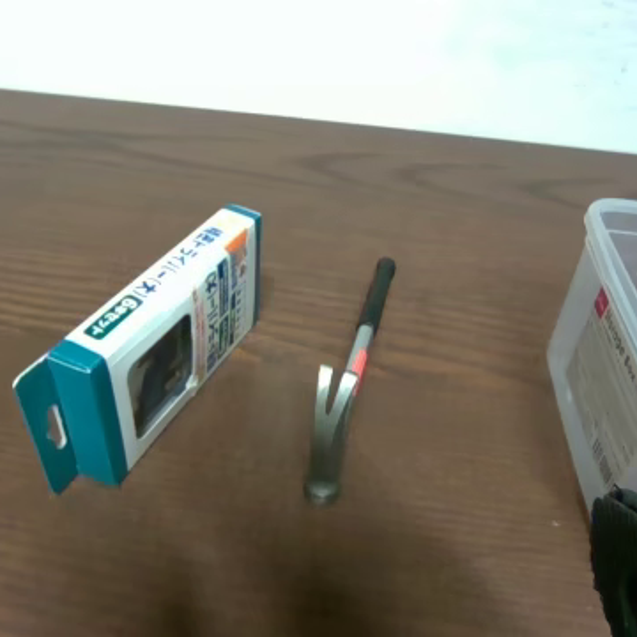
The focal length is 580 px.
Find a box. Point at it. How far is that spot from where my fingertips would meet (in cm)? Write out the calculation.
Where the fingertips would meet: at (301, 523), depth: about 9.5 cm
Box: at (103, 391), depth: about 22.4 cm
Ahead = object depth - fingertip depth = 22.4 - 9.5 = 12.9 cm
Right of the fingertips: about -7.8 cm
Down from the fingertips: about -0.6 cm
Total distance = sqrt(ahead^2 + right^2 + down^2) = sqrt(12.9^2 + (-7.8)^2 + (-0.6)^2) = 15.1 cm
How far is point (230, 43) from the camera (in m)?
0.56
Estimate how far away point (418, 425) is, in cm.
30.2
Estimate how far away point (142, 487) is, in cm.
26.4
